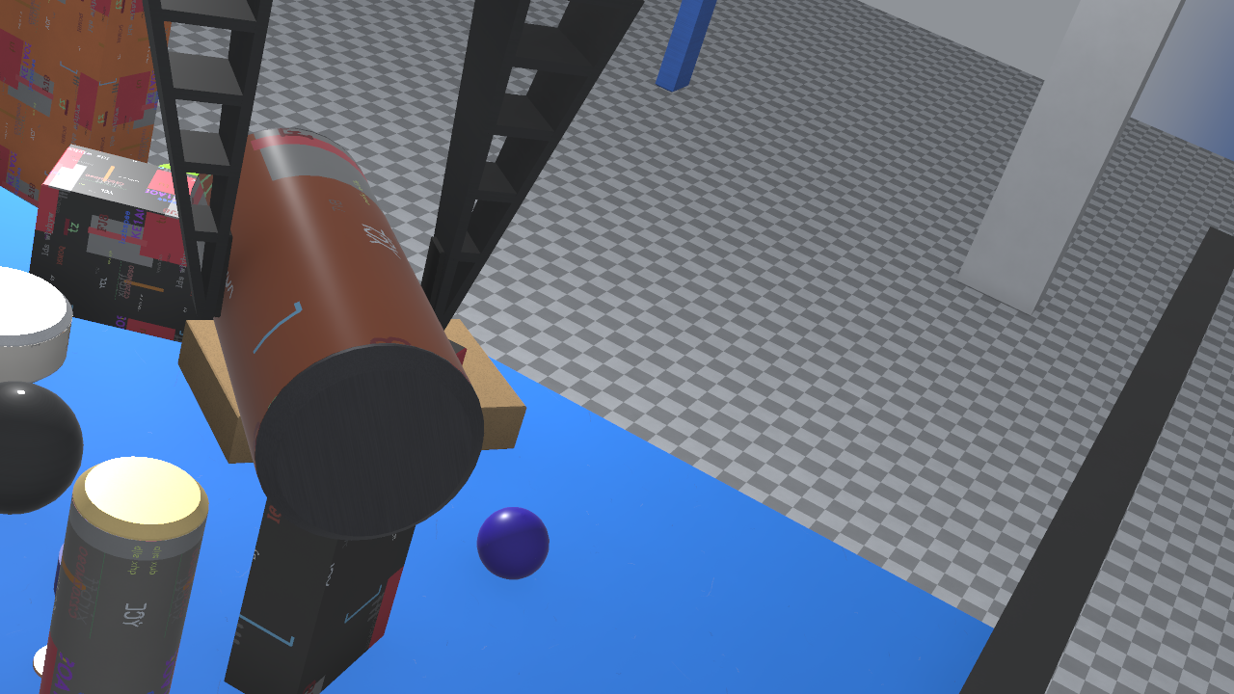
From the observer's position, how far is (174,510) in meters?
0.637

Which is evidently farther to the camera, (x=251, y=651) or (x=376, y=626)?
(x=376, y=626)

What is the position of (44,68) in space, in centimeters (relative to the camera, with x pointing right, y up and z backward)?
(-37.2, 18.1, -104.6)

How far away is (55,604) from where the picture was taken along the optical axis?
0.657m

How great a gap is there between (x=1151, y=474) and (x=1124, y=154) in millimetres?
1969

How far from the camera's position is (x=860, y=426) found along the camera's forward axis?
2.653 meters

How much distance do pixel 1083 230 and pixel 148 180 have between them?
10.540ft

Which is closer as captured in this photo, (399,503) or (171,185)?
(399,503)

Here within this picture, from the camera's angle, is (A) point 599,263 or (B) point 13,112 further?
(A) point 599,263

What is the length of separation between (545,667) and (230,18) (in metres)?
0.533

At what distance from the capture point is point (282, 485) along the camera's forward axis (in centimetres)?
36.0

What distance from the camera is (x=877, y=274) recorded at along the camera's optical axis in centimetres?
324.7

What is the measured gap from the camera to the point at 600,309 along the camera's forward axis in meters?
2.742

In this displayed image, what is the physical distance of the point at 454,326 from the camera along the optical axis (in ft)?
3.443

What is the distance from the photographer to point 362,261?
391 millimetres

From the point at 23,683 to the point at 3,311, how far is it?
265 mm

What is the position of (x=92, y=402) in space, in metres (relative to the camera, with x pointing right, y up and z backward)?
(-0.299, -0.032, -0.915)
